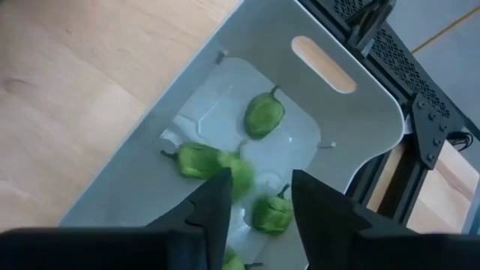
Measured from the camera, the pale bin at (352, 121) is 0.190 meters away.
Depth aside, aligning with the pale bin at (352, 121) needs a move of 0.077 meters to the right and 0.001 meters up.
